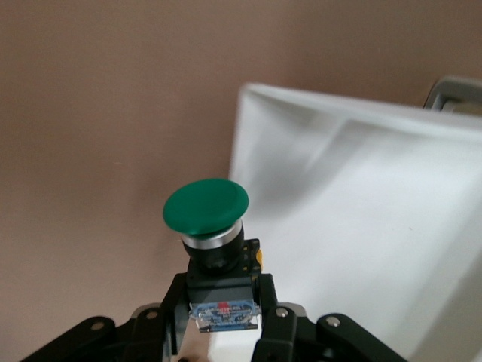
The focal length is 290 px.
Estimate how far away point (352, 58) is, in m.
0.234
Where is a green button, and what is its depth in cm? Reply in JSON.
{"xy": [205, 207], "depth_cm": 13.5}
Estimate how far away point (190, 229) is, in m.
0.126
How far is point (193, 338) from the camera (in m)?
0.393
